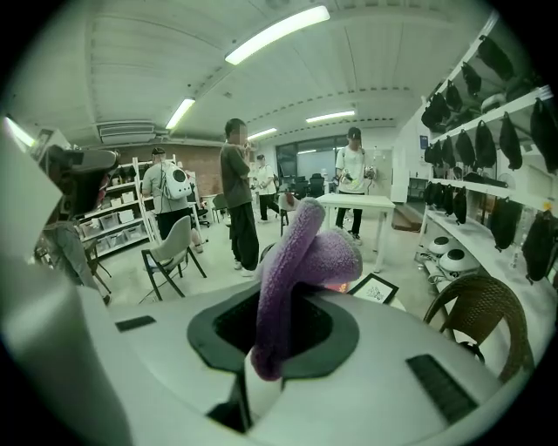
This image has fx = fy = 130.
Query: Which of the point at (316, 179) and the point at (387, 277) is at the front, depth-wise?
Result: the point at (387, 277)
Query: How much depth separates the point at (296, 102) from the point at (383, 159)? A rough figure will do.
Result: 52 centimeters
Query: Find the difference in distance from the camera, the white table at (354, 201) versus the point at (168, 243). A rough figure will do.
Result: 40 centimeters
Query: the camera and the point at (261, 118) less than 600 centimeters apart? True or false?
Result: true
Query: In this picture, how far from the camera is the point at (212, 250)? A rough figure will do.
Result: 202 centimeters
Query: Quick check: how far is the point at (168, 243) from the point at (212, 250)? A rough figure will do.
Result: 128 centimeters
